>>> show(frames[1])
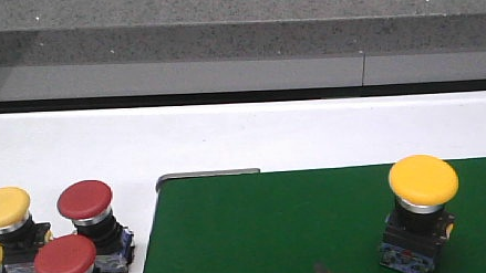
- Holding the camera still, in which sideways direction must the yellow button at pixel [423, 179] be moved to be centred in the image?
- left
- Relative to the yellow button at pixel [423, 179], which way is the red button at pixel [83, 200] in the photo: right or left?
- left
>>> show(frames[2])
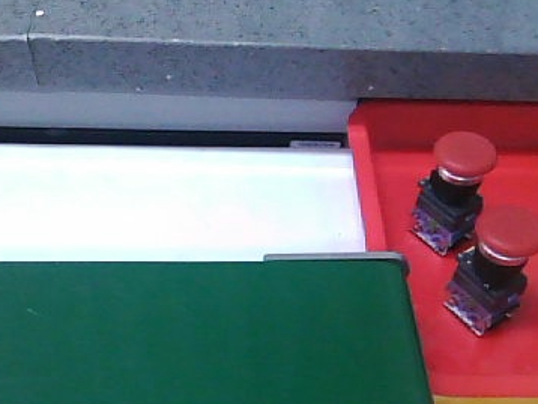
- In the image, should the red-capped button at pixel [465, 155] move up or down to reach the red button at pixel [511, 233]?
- down
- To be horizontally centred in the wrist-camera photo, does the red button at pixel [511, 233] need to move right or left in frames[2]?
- left
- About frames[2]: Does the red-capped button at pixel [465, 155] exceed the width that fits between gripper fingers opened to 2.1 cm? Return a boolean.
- true
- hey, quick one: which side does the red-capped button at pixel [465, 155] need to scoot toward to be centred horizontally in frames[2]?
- left
